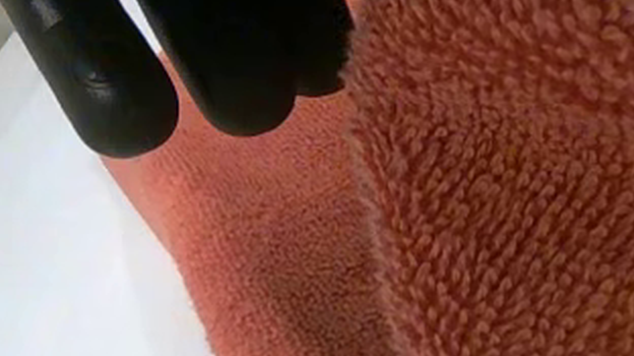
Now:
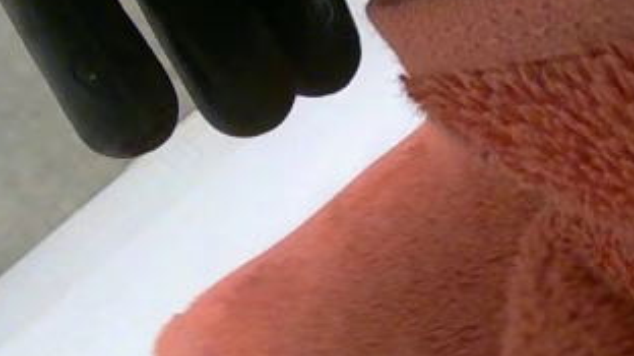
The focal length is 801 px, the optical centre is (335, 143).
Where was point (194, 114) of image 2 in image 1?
hidden
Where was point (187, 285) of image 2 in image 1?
hidden
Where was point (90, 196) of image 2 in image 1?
out of view
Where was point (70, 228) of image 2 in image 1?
out of view
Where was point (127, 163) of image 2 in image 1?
out of view
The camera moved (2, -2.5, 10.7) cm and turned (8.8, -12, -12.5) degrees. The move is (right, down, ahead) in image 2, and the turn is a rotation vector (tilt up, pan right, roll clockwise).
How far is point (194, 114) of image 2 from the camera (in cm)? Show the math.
Same point in image 1: hidden, so can't triangulate
Depth by eye ≈ 54.7 cm
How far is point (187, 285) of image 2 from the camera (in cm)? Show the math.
Same point in image 1: hidden, so can't triangulate
Depth by eye ≈ 29.1 cm
